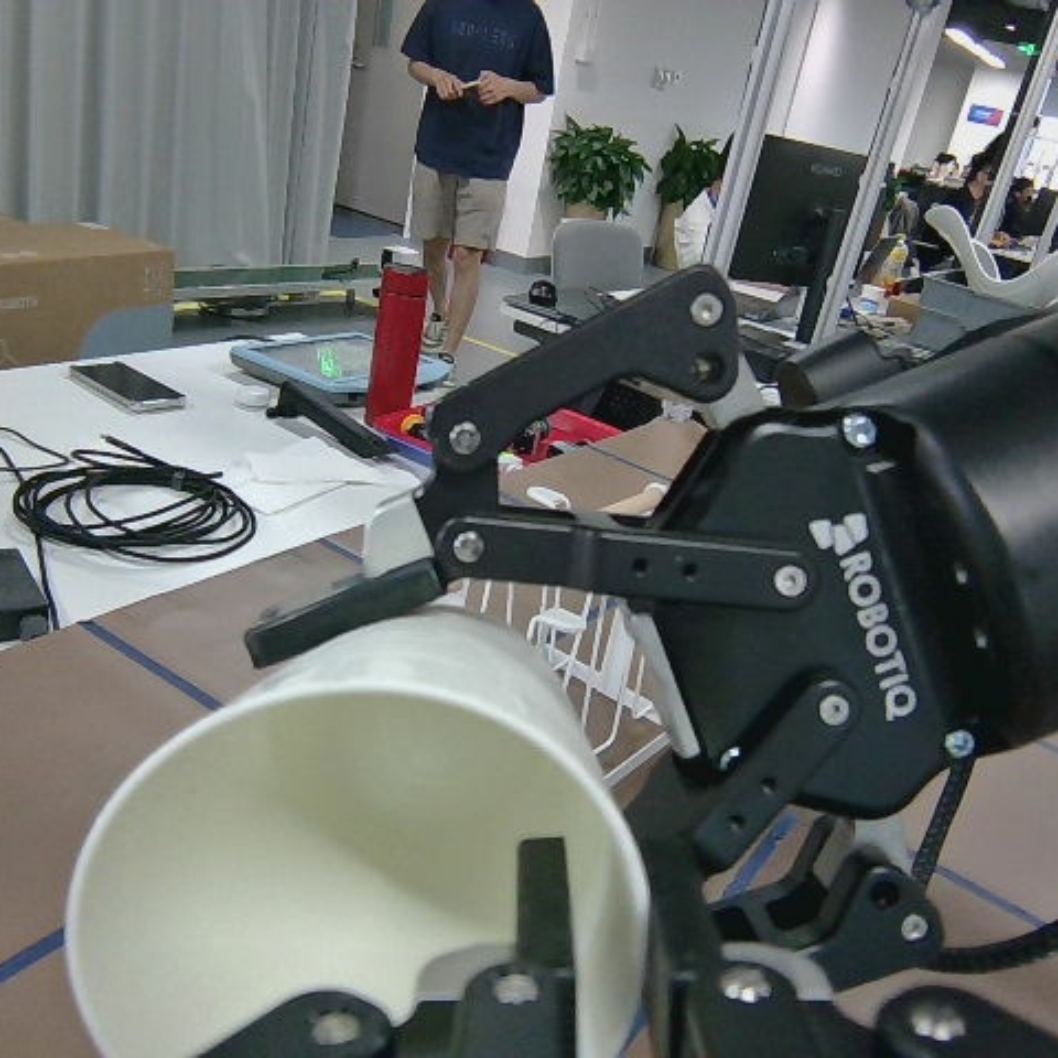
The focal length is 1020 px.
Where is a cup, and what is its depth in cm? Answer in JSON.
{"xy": [314, 838], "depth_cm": 20.9}
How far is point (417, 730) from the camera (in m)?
0.217
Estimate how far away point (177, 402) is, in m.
1.348
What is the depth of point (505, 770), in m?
0.212
